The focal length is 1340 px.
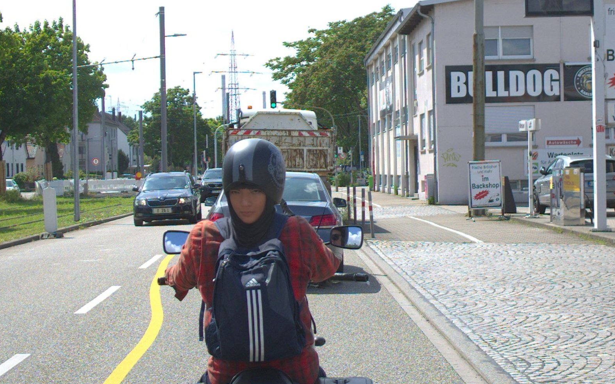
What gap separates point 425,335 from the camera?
489 inches

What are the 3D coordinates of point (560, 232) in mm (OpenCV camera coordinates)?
(5096, 816, 27008)

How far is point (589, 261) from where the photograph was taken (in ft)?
64.8

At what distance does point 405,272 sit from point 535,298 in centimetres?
447

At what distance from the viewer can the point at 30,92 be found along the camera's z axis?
73132 millimetres

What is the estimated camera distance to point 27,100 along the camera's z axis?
239ft

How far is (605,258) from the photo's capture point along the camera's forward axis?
808 inches

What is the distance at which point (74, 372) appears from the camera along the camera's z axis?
1019 cm

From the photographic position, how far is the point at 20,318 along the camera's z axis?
13874mm

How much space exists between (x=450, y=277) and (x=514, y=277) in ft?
3.21

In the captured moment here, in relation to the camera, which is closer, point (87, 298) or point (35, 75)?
point (87, 298)

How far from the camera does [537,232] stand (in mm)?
27343

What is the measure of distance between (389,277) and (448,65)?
103ft

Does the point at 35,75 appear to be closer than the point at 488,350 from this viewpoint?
No

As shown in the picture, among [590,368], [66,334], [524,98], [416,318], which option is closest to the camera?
[590,368]

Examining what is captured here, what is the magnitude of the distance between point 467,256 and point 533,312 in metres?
8.16

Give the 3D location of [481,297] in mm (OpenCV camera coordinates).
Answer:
(1990, 1204, 15278)

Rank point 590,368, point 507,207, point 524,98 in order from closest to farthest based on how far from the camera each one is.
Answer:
point 590,368 → point 507,207 → point 524,98

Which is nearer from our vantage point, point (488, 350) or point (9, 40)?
point (488, 350)

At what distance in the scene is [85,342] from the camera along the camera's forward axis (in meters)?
11.8

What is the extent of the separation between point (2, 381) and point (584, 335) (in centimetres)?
515

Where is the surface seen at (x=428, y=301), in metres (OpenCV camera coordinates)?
(1.38, 1.25, 15.28)

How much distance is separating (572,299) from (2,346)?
6377 mm
